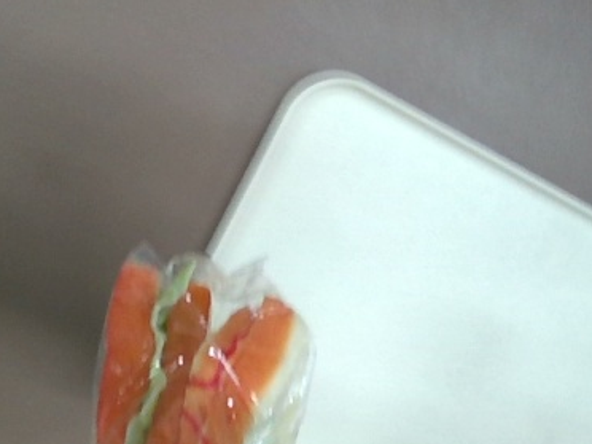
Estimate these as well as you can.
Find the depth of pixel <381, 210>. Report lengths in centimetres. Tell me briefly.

Pixel <381, 210> has a depth from the camera of 39.5 centimetres.

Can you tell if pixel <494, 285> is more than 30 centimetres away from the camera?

yes

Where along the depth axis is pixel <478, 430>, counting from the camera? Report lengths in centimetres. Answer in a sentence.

As far as I can tell, pixel <478, 430> is 43.2 centimetres from the camera.

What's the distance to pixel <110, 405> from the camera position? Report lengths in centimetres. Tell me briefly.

The distance from the camera to pixel <110, 405> is 15.1 centimetres.

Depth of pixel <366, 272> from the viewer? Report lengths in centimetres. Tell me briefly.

The depth of pixel <366, 272> is 40.3 centimetres.

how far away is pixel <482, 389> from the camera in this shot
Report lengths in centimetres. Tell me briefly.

From the lens, pixel <482, 389> is about 42.5 centimetres away.

